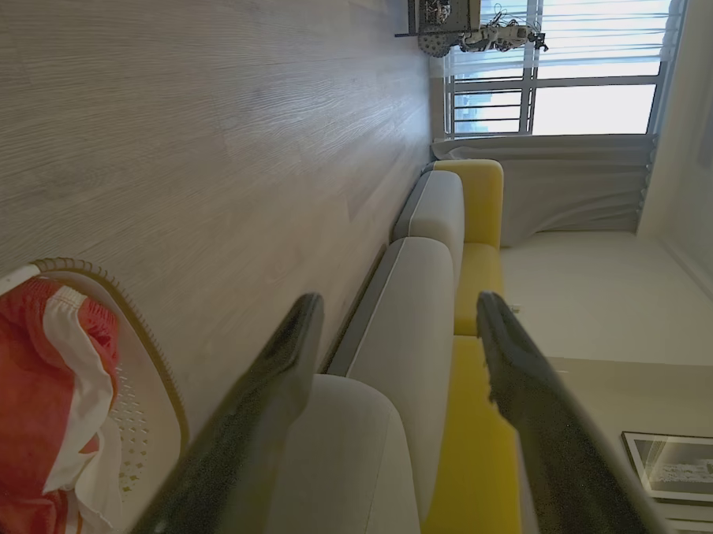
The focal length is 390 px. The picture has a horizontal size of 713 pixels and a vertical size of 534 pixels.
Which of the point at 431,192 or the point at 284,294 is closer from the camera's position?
the point at 284,294

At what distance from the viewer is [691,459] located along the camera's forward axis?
1921mm

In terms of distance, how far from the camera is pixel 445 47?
10.033 ft

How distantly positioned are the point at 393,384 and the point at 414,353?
0.482ft

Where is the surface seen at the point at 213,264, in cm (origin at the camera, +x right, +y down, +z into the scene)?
(-26.2, -0.6, 75.3)

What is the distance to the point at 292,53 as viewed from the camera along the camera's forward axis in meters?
1.011

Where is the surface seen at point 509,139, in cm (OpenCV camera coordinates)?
(146.6, -123.2, 352.7)

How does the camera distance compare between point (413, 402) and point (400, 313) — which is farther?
point (400, 313)

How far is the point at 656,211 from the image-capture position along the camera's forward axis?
3467mm

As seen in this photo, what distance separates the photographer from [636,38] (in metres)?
2.992

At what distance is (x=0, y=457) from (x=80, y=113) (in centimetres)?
38.9

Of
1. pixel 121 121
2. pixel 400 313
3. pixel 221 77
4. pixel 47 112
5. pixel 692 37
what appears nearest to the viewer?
pixel 47 112

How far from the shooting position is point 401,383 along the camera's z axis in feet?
3.548

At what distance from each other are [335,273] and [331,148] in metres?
0.419

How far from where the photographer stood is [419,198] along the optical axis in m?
2.385

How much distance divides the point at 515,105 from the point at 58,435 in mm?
4075

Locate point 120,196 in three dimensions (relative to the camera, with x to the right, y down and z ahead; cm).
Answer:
(-32.0, -9.7, 56.4)

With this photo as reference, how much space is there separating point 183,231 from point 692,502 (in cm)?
261.8

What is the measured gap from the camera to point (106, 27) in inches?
20.73

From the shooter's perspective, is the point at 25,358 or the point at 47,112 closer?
the point at 25,358

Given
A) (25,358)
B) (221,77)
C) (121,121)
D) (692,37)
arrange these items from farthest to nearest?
(692,37) → (221,77) → (121,121) → (25,358)

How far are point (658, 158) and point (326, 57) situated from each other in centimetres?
357.8

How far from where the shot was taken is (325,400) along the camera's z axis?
0.727 metres
